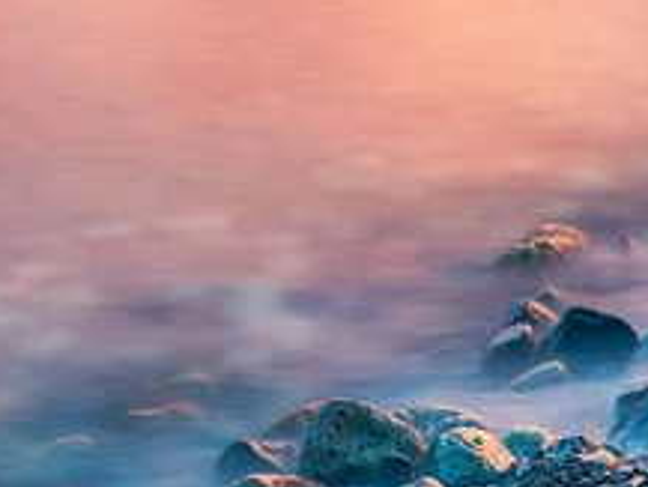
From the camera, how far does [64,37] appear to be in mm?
13206

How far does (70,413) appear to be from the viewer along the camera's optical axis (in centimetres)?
671

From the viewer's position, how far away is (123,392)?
6855mm

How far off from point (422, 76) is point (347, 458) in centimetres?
626

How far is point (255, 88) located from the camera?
37.9ft

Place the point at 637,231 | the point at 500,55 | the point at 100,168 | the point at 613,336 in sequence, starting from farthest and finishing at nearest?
the point at 500,55 → the point at 100,168 → the point at 637,231 → the point at 613,336

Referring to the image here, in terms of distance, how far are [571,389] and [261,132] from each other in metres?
4.40

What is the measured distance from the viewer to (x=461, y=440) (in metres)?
5.54

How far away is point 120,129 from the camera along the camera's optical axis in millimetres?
10744

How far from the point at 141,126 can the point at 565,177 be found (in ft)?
8.50

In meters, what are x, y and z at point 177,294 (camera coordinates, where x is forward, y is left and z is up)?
(7.87, 0.57, -0.20)

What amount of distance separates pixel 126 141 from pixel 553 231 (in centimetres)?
310

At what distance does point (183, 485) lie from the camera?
606cm

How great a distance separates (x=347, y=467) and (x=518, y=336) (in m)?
1.40

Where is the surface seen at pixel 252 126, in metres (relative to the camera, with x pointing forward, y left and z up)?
(10.65, 0.38, 0.62)

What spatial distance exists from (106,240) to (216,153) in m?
1.51

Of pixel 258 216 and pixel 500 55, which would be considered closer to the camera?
pixel 258 216

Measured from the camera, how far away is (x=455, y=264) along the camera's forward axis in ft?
26.5

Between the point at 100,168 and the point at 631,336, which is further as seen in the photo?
the point at 100,168

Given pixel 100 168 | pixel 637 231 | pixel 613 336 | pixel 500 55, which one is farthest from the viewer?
pixel 500 55

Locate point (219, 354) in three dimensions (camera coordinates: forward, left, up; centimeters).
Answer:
(719, 37, -40)

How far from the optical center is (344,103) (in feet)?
36.4

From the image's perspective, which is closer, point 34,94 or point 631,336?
point 631,336
